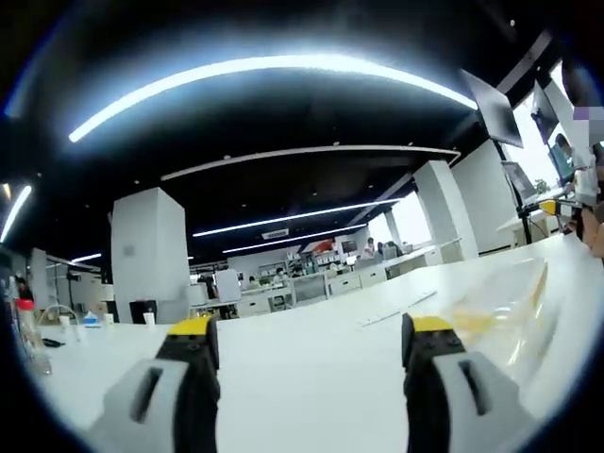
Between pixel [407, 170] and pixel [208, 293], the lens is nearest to pixel [208, 293].
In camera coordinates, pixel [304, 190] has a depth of fourteen feet.
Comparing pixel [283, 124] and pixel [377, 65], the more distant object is pixel [283, 124].
